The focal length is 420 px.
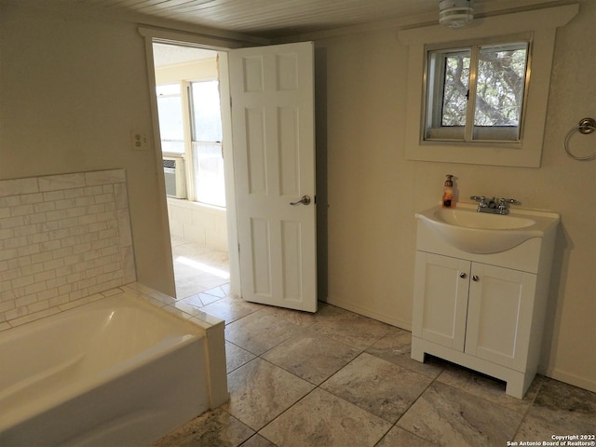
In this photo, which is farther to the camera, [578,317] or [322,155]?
[322,155]

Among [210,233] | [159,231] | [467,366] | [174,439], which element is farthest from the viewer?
[210,233]

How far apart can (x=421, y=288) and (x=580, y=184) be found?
38.6 inches

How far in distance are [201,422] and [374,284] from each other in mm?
1571

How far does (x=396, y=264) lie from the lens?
299 cm

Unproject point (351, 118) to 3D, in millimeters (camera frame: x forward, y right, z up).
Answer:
(2982, 376, 735)

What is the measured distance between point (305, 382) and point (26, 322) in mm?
1536

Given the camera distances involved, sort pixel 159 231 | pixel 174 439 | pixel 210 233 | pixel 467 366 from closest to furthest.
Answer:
pixel 174 439, pixel 467 366, pixel 159 231, pixel 210 233

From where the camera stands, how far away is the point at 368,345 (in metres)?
2.81

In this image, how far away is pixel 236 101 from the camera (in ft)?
10.3

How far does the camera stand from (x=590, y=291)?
7.39 feet

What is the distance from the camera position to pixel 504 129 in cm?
245

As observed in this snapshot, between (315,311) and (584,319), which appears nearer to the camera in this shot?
(584,319)

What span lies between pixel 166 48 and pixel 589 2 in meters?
3.17

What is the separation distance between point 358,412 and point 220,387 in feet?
2.39

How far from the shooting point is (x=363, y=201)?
306 centimetres

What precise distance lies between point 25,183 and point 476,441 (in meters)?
2.56

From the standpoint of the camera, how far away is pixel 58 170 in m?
2.32

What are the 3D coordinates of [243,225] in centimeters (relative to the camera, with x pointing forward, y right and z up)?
(335, -43, -2)

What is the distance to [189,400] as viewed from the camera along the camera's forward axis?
211 centimetres

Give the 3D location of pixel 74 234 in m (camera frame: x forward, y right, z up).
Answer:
(2.43, -1.28, -0.06)

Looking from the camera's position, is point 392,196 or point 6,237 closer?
point 6,237

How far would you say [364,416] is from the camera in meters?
2.14
